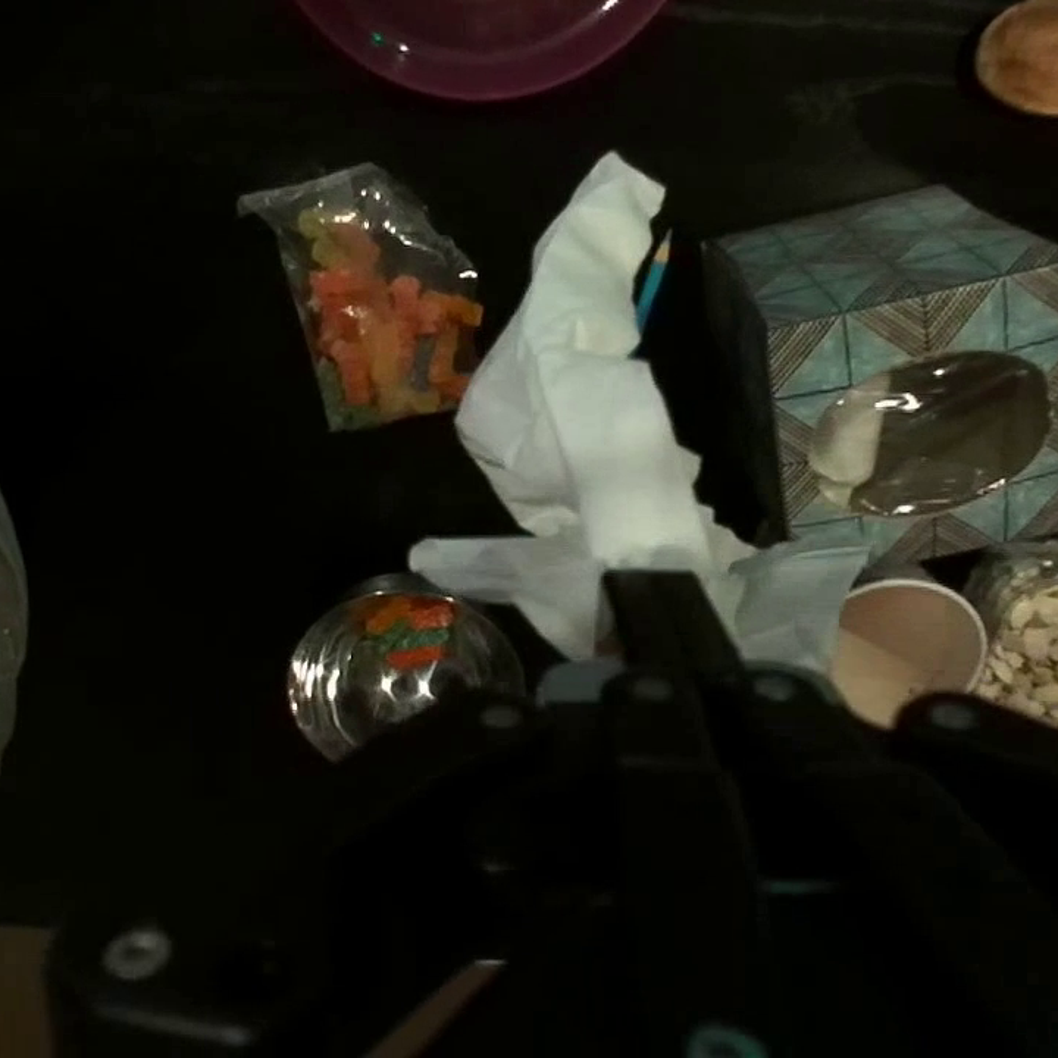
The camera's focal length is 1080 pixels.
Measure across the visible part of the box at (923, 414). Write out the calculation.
Physical span ≈ 15.4 cm
Edge pixels: (880, 200), (952, 552)
Apparent span = √((952 − 880)² + (552 − 200)²) = 359 px
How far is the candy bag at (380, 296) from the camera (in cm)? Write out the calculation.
Physical span ≈ 11.8 cm
Edge pixels: (329, 175), (430, 412)
Apparent span = √((430 − 329)² + (412 − 175)²) = 258 px
Depth = focal length × physical span / apparent span = 1080 × 11.8 / 258 = 49.4 cm
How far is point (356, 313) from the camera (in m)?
0.500
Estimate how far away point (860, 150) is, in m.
0.480
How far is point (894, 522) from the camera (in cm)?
42.1
